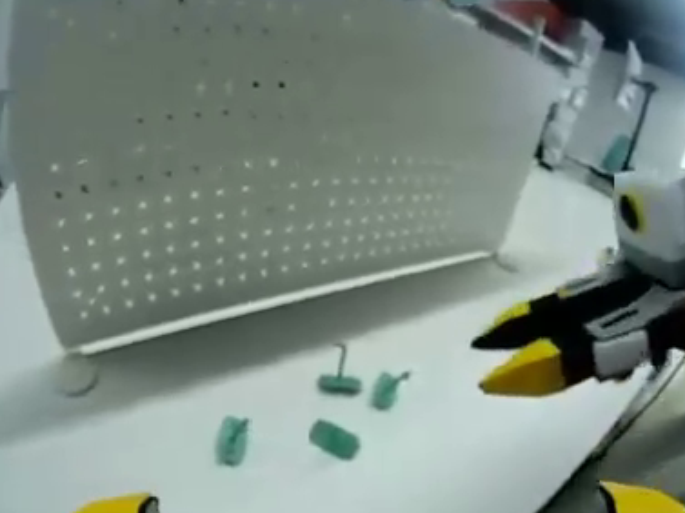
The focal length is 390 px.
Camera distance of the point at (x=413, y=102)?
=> 423 millimetres
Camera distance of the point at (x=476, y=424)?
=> 344 millimetres
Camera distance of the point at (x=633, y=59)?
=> 1464 millimetres
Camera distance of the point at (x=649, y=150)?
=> 3622 millimetres
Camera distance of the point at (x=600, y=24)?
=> 3421 millimetres
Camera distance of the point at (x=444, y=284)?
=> 575 millimetres
